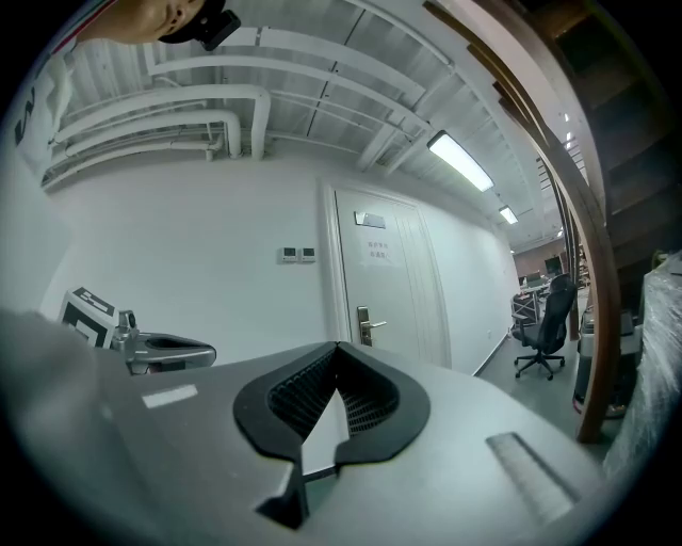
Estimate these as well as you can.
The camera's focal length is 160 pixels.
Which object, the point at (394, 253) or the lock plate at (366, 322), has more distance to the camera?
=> The point at (394, 253) is more distant.
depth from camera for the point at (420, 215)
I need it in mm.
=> Approximately 1471mm.
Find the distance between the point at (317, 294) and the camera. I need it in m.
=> 0.886m or so.
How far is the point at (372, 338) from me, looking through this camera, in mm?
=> Estimated at 952mm.
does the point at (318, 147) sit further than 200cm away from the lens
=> No.
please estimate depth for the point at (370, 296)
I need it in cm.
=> That's 101.8cm.
